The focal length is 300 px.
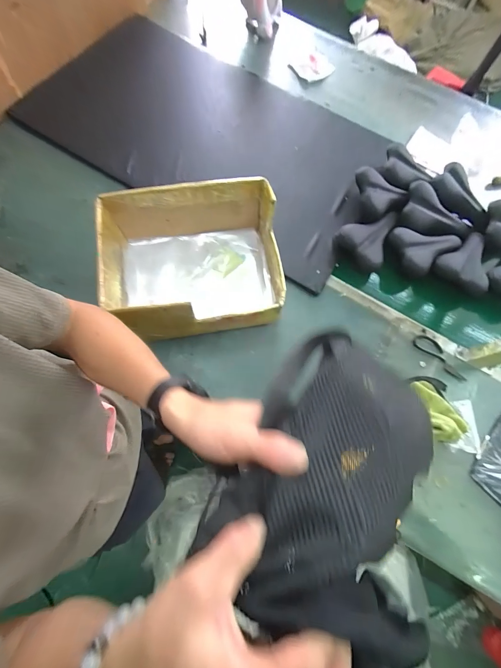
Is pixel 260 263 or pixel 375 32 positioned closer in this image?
pixel 260 263

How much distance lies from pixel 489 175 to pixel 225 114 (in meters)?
0.946

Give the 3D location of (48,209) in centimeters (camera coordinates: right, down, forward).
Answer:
(-63.5, -39.0, 93.0)

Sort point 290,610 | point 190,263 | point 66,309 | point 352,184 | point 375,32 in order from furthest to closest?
point 375,32 → point 352,184 → point 190,263 → point 66,309 → point 290,610

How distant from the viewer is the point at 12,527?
0.280 m

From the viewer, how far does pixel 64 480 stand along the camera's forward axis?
381 millimetres

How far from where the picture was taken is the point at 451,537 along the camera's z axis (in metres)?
0.704

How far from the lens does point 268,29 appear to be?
3.702 feet

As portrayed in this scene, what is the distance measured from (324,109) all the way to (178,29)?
597 millimetres

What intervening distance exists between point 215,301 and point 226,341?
0.383 ft

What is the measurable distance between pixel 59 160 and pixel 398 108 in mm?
1222

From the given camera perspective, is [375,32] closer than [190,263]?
No

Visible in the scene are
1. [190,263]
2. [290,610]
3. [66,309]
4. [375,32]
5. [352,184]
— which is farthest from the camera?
[375,32]

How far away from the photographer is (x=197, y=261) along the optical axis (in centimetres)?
83.4

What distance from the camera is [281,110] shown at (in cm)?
103.8

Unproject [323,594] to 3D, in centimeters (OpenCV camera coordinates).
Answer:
(4.3, 15.3, 17.4)

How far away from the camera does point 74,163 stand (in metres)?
0.960

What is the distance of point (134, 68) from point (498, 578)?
1846 mm

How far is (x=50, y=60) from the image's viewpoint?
105.6 centimetres

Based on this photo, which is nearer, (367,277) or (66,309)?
(66,309)

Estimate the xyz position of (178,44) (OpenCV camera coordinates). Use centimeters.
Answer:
(-26.5, -105.8, 108.1)

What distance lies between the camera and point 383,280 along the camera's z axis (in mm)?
929

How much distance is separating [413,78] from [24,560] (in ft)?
5.673
